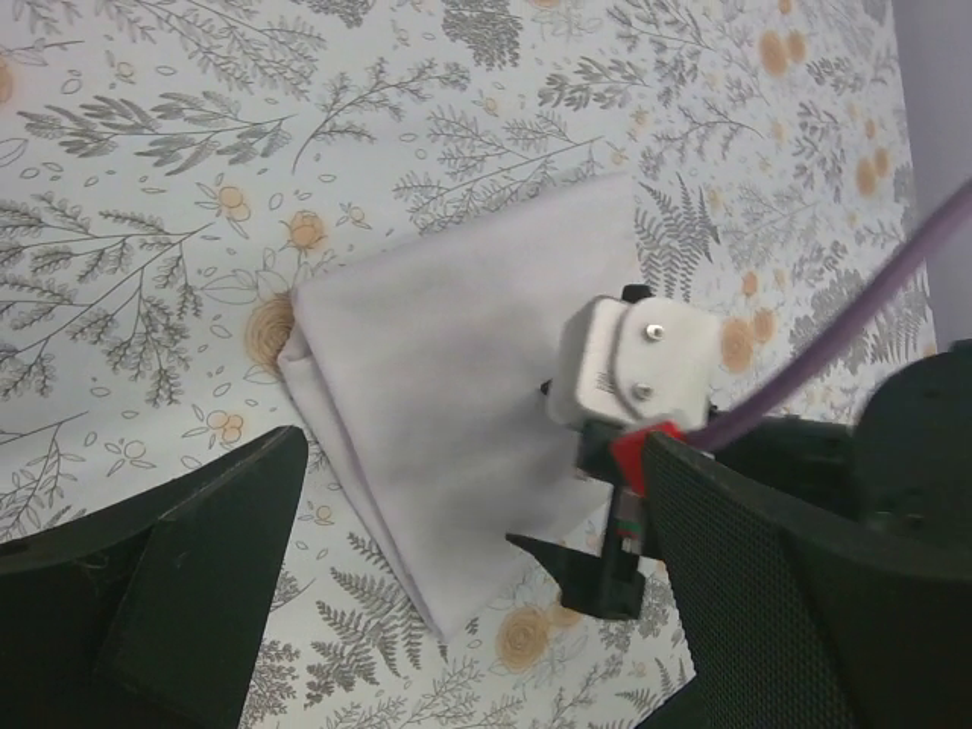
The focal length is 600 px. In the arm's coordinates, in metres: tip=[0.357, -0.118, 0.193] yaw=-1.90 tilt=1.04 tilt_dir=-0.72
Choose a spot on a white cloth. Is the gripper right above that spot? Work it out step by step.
White cloth: pixel (419, 353)
Where the gripper would land: (280, 419)
Offset right in the image ≈ 0.077 m
Offset up in the image ≈ 0.037 m
Image right, in the arm's axes = (cos(yaw), sin(yaw)) = (cos(-1.90), sin(-1.90)) = (-0.323, -0.946)
Image up, in the arm's axes = (-sin(yaw), cos(yaw)) = (0.946, -0.323)
Move = offset right × image right + offset up × image up = 0.077 × (-0.323, -0.946) + 0.037 × (0.946, -0.323) = (0.010, -0.085) m
Goal = tip + move = (0.357, -0.118) + (0.010, -0.085) = (0.367, -0.203) m
Length of the move = √(0.010² + (-0.085)²) = 0.086 m
Lined up (within 0.02 m)? 0.086 ≥ 0.02, so no
